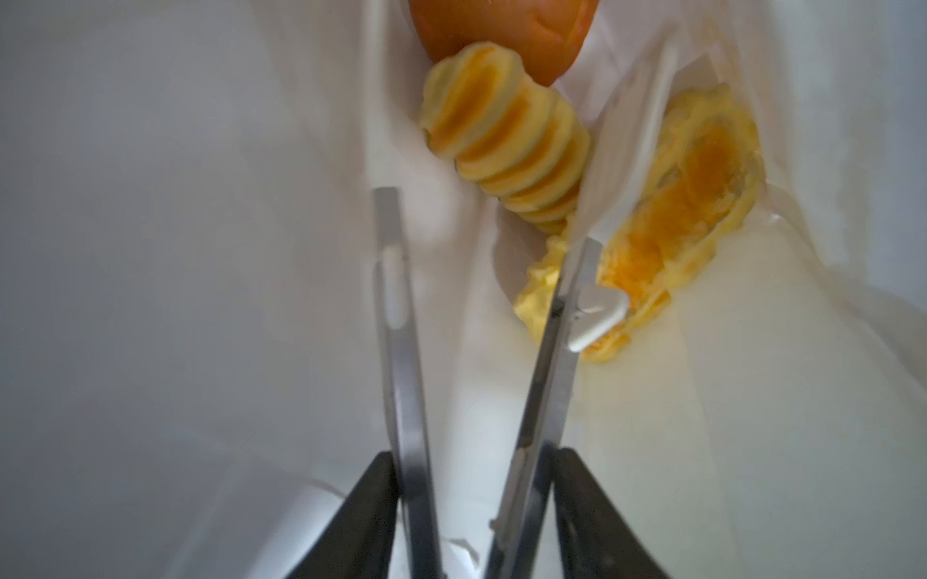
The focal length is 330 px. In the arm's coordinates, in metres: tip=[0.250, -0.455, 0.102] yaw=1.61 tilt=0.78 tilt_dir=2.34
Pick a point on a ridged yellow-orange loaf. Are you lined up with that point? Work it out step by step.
Ridged yellow-orange loaf: at (497, 123)
Spot straight below the gripper: (466, 473)
Error right in the picture ≈ 0.042 m
Error up in the picture ≈ 0.120 m
Picture right, in the arm's axes = (cos(yaw), sin(yaw)) = (cos(1.61), sin(1.61)) = (-0.039, 0.999)
Picture up, in the arm's axes = (-sin(yaw), cos(yaw)) = (-0.999, -0.039)
Move = error right * picture right + error up * picture up = 0.042 * (-0.039, 0.999) + 0.120 * (-0.999, -0.039) = (-0.122, 0.037) m
Target = tip + move = (0.250, -0.455) + (-0.122, 0.037) = (0.128, -0.418) m
Distance to move = sqrt((-0.122)^2 + 0.037^2) = 0.127 m
Lined up (within 0.02 m)? 0.127 >= 0.02, so no
